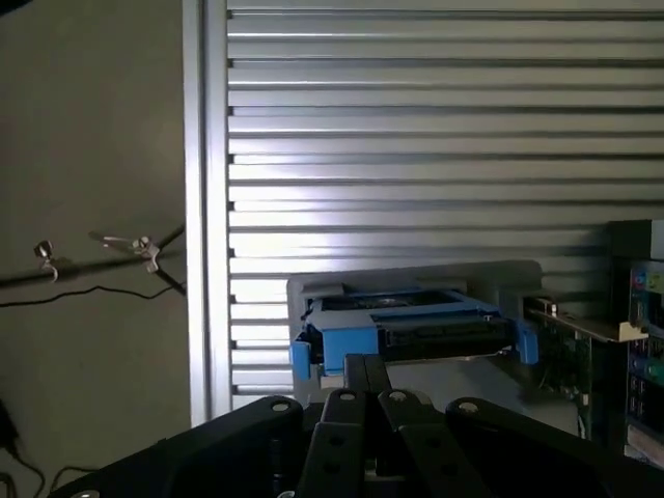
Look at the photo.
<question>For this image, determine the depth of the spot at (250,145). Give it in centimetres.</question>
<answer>34.6 centimetres</answer>
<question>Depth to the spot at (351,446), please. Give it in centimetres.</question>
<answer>8.3 centimetres</answer>
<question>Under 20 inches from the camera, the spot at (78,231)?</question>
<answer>No</answer>
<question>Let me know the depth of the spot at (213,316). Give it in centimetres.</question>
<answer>35.2 centimetres</answer>
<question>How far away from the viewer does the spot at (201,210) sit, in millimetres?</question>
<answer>347 millimetres</answer>
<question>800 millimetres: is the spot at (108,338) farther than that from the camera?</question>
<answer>Yes</answer>
